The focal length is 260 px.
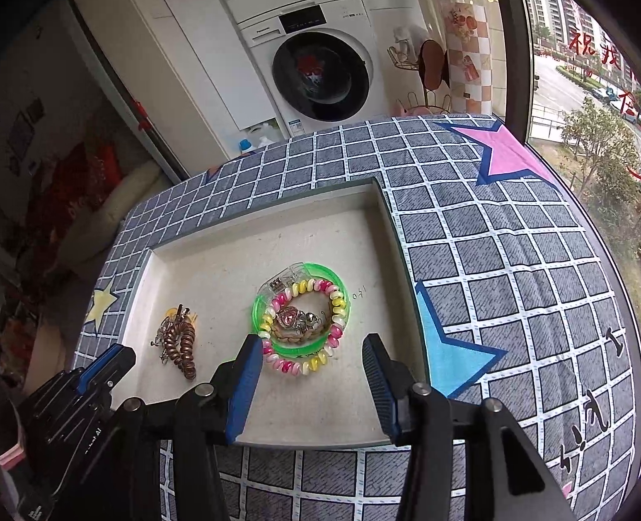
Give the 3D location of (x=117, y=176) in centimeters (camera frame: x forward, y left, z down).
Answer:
(115.5, 126.0, -55.3)

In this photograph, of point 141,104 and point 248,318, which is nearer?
point 248,318

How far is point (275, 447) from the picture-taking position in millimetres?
117

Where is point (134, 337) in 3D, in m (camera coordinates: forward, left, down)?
(0.226, 0.213, 0.085)

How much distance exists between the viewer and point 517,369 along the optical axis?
0.125 metres

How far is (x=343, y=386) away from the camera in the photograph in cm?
15.8

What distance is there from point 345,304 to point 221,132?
4.144 feet

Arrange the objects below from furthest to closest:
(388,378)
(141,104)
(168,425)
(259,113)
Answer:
(259,113) > (141,104) > (388,378) > (168,425)

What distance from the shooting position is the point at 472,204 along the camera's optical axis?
0.698 feet

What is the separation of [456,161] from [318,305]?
236mm

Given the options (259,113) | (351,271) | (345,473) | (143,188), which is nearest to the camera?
(345,473)

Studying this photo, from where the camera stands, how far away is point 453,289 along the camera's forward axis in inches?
6.96

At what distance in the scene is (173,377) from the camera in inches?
7.76

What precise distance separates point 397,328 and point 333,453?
0.099 metres

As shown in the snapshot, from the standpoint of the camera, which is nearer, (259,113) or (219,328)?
(219,328)

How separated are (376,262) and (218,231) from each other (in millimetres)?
174

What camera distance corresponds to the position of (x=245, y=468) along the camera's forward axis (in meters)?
0.137

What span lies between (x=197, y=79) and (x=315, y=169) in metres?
1.137

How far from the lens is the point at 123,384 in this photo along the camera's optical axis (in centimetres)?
18.8

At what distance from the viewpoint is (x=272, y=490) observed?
12.2 centimetres

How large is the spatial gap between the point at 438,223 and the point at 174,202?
438 millimetres

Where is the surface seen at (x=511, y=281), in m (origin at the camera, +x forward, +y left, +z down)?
(0.161, -0.153, 0.014)

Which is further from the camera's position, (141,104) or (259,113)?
(259,113)
